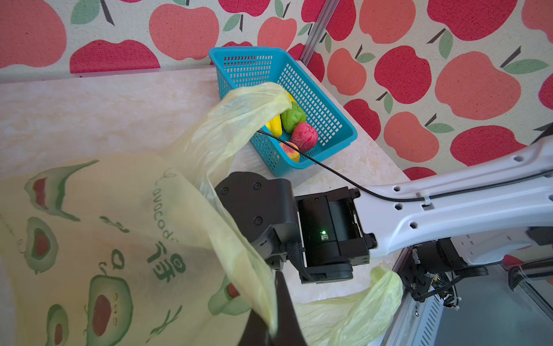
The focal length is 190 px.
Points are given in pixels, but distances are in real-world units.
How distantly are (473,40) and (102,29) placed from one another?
891mm

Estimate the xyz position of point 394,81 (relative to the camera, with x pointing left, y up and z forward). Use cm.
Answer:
(-41.7, 28.3, 66.6)

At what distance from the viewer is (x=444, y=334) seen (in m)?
0.409

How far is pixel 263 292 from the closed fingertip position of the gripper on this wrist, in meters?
0.021

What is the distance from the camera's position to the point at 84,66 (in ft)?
1.418

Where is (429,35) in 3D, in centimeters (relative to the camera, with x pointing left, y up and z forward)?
(-45.7, 36.6, 56.5)

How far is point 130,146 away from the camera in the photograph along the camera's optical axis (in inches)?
14.63

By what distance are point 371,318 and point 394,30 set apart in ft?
2.523

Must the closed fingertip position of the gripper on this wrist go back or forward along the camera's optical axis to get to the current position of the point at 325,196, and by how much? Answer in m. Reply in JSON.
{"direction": "forward", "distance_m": 0.105}

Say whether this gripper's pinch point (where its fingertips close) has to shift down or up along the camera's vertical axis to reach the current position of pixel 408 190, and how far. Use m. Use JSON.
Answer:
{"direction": "up", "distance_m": 0.033}

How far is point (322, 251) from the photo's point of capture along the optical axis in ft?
0.589

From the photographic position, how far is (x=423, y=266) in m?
0.442

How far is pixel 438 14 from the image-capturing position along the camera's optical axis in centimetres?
53.7

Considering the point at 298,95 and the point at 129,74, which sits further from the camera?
the point at 298,95

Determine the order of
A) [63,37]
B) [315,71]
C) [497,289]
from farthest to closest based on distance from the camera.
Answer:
[315,71], [497,289], [63,37]

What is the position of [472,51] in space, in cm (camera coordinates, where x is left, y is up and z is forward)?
(-53.0, 29.3, 51.4)

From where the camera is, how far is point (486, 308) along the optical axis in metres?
0.491

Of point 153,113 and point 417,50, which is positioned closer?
point 153,113

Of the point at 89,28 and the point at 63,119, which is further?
the point at 89,28

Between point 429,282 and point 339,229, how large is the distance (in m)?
0.428

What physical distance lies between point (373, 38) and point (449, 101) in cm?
30.8

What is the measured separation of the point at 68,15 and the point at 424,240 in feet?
2.113

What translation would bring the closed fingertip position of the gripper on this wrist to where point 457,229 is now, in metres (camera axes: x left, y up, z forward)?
(-0.150, 0.005, 0.062)

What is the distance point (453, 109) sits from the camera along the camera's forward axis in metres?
0.578

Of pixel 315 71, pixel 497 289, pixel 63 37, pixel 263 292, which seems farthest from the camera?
pixel 315 71

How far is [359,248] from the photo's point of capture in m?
0.169

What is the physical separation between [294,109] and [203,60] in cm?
33.2
